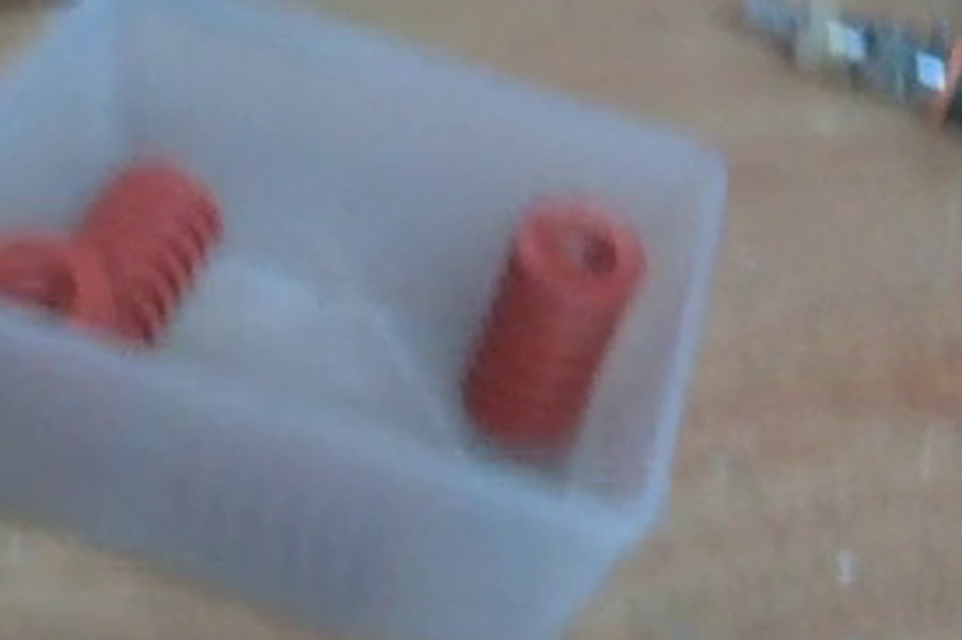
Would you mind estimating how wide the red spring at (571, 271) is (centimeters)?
2.6 cm.

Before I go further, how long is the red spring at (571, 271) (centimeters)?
5.9 cm.

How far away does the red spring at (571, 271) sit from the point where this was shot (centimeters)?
29.7 cm.

